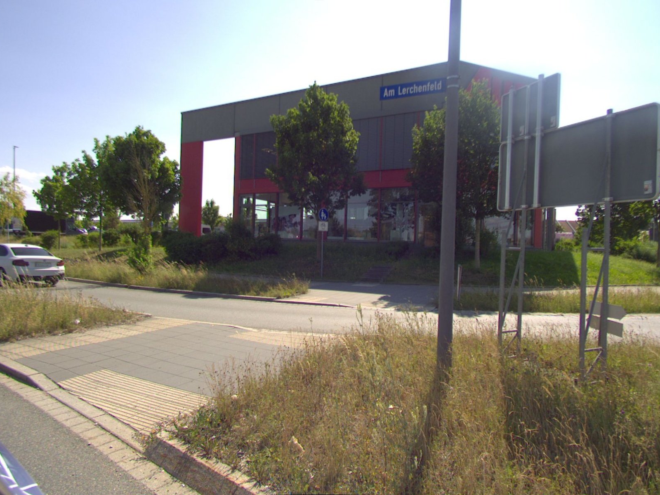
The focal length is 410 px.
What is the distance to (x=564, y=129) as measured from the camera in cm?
476

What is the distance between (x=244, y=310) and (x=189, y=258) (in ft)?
46.0

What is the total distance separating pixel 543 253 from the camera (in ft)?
77.8

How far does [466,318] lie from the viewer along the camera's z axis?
9.29 m

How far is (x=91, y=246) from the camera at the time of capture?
1347 inches

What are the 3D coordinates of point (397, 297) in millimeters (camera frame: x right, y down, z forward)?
(2205, 1569, 13421)

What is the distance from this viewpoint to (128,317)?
25.7ft

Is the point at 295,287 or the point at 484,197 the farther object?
the point at 484,197

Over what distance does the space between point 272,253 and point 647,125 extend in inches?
839

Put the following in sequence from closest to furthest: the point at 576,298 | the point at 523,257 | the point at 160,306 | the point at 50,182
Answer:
1. the point at 523,257
2. the point at 160,306
3. the point at 576,298
4. the point at 50,182

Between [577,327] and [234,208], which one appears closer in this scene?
[577,327]

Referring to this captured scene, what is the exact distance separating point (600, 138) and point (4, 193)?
4499cm

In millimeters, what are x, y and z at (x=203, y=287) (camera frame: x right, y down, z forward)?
(-4346, 1345, 14028)

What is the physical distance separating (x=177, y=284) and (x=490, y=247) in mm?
15287

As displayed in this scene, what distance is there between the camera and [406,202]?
25.7 metres

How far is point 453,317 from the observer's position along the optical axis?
384 inches

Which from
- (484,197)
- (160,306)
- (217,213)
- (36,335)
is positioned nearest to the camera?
(36,335)

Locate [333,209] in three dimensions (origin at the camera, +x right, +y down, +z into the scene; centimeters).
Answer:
(18, -198, 2211)

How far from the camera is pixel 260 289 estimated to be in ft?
44.9

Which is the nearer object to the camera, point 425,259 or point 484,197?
point 484,197

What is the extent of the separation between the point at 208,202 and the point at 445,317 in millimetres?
51073

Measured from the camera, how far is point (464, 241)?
21.5 meters

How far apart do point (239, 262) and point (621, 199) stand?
2072 centimetres
